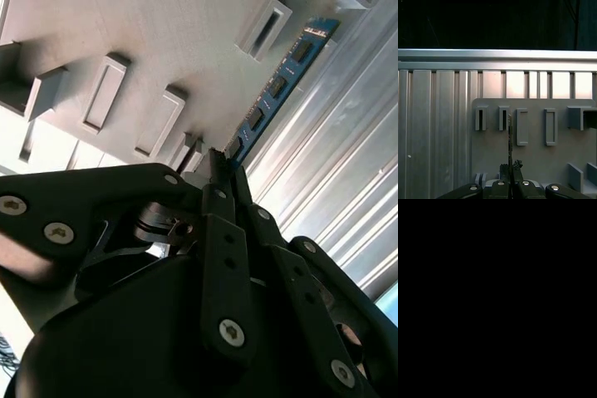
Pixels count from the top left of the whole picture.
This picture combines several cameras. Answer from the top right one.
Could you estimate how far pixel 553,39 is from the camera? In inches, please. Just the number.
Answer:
41.9
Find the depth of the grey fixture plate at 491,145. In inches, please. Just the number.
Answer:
10.6
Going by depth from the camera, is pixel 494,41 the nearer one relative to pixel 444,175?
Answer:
No.
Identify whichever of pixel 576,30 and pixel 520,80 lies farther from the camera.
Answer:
pixel 576,30
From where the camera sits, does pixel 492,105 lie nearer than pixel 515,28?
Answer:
Yes.
